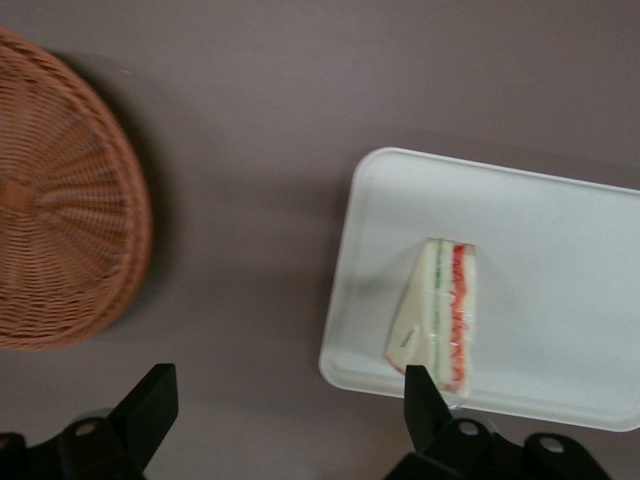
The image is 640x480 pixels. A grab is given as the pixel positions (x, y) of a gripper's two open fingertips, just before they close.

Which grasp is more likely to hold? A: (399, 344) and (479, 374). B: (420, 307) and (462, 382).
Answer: A

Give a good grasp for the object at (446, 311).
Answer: [[401, 303], [491, 311]]

